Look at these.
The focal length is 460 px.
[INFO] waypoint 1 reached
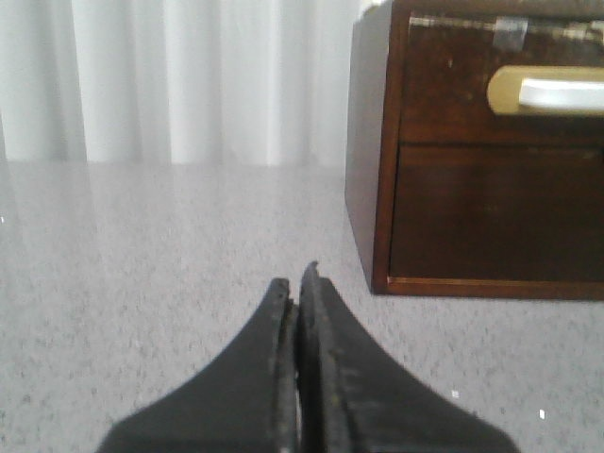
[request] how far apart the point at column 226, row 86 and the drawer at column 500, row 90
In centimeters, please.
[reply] Around 50.8 centimeters, point to point.
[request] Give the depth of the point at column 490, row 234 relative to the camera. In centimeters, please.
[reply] 33.9 centimeters from the camera.
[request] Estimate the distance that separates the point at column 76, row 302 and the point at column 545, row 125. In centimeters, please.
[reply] Straight line: 35.1 centimeters.
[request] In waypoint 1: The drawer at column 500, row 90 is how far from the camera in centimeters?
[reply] Close to 30.7 centimeters.
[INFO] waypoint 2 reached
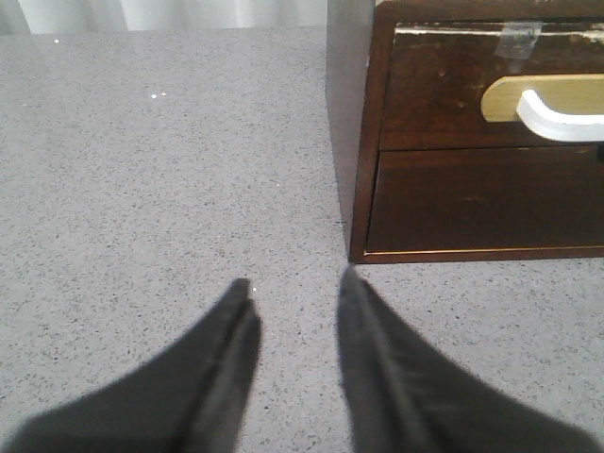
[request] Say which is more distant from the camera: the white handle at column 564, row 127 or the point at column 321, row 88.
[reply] That would be the point at column 321, row 88.
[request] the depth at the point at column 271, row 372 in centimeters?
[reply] The camera is 31.1 centimeters from the point at column 271, row 372.
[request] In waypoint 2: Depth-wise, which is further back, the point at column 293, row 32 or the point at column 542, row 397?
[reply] Looks like the point at column 293, row 32.
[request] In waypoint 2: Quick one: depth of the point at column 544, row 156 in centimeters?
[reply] About 29.6 centimeters from the camera.
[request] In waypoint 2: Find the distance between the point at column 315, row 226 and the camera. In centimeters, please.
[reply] The camera is 40.1 centimeters from the point at column 315, row 226.
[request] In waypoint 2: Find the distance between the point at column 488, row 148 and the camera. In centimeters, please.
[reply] The point at column 488, row 148 sits about 29.2 centimeters away.
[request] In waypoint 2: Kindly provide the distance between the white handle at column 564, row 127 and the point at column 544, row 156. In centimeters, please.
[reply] My estimate is 5.5 centimeters.
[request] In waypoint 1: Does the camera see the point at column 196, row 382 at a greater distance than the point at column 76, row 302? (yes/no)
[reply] No.
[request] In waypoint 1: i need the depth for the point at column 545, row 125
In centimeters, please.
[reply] Maybe 31.5 centimeters.
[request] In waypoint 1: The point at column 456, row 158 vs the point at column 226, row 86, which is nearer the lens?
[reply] The point at column 456, row 158 is nearer.
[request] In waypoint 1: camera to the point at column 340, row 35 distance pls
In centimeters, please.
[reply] Roughly 71.8 centimeters.
